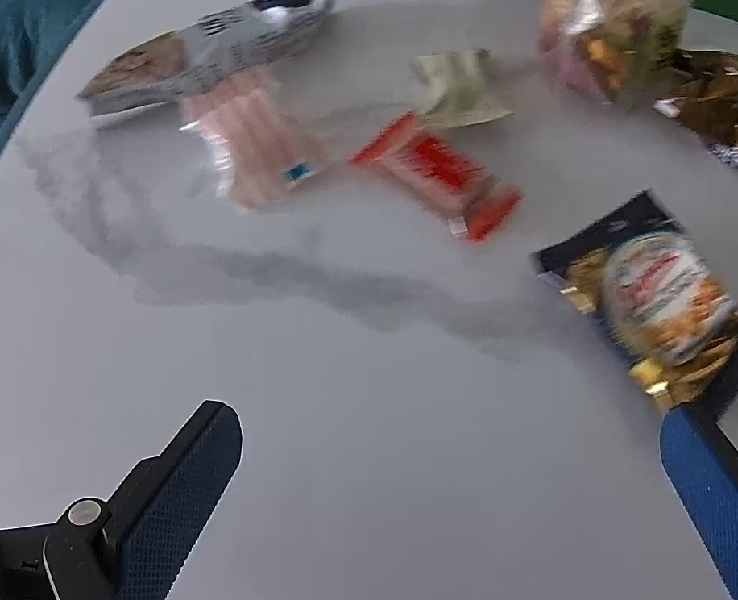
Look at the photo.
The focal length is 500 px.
(1) Tell me the distance between the camera and point (83, 397). [mm]
Solution: About 184 mm.
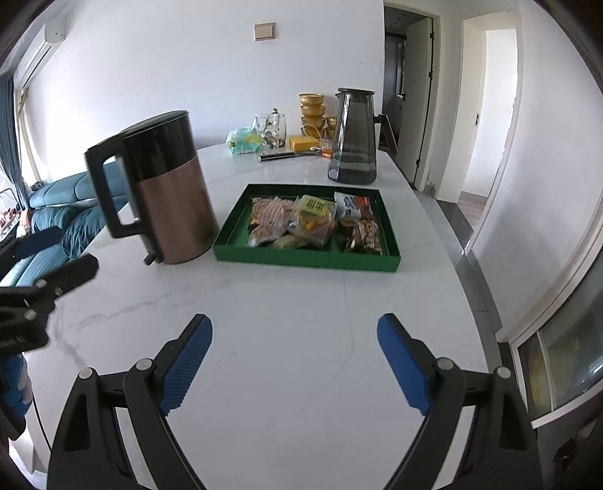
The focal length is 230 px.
(2) Tell me the distance between the camera and point (281, 144). [mm]
Solution: About 779 mm.
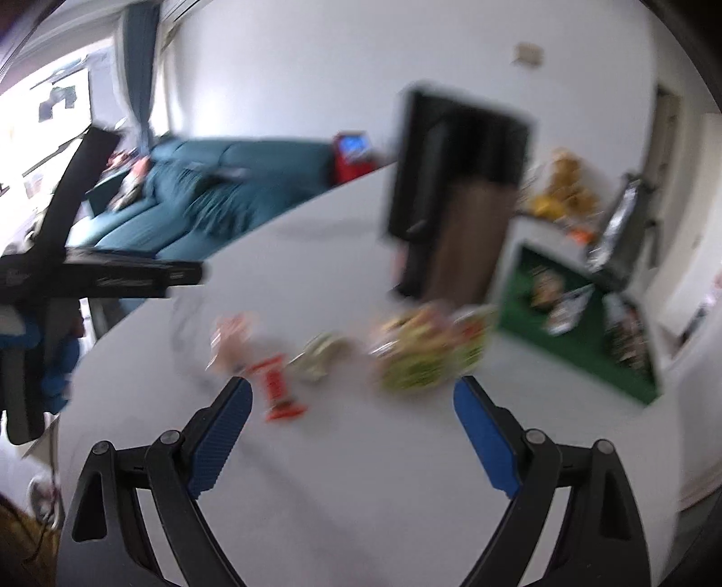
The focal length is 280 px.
(3) Tell me the distance between the camera and point (276, 403). [mm]
Solution: About 245 mm.
